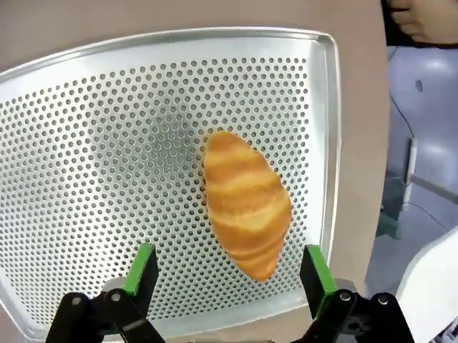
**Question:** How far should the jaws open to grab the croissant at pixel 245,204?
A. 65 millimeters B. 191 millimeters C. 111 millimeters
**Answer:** A.

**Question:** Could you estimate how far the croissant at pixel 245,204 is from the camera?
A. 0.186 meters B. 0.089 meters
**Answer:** A.

